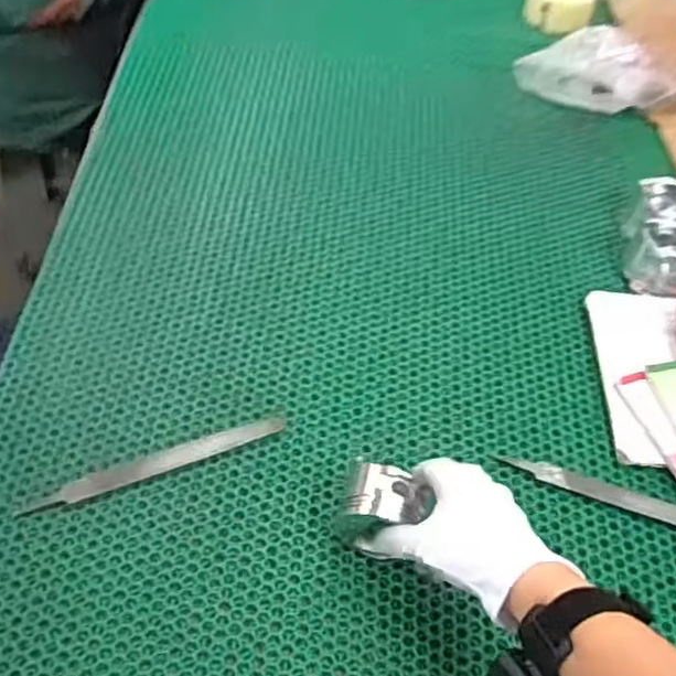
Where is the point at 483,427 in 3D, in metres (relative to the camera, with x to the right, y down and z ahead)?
(0.134, 0.086, 0.675)

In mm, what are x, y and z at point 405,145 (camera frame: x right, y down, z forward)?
(79, -227, 958)

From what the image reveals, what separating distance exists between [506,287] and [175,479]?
0.411 meters

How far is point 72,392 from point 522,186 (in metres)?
0.575

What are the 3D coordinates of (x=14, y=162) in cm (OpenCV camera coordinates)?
(-76.3, -39.8, 177.6)

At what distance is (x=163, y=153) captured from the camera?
0.918m

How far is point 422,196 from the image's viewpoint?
88.6 cm

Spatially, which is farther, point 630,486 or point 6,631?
point 630,486

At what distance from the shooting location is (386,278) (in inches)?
31.25

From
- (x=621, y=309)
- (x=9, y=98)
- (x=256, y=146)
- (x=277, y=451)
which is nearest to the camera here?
(x=277, y=451)

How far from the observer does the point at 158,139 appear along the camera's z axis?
93.9 cm

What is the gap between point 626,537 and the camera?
0.610 m

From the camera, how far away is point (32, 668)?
1.590 ft

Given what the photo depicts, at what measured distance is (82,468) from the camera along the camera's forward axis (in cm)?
60.5

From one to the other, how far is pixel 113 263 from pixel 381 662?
0.496m

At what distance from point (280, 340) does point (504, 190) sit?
0.358 m

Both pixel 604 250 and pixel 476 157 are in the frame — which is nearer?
pixel 604 250

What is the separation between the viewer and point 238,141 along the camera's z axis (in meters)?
0.938

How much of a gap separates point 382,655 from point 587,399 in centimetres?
33.0

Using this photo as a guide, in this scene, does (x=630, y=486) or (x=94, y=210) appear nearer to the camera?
(x=630, y=486)

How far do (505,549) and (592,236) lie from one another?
0.510 metres

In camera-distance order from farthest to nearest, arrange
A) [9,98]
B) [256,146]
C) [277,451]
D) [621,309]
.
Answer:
1. [9,98]
2. [256,146]
3. [621,309]
4. [277,451]

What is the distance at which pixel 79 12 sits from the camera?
1160 mm
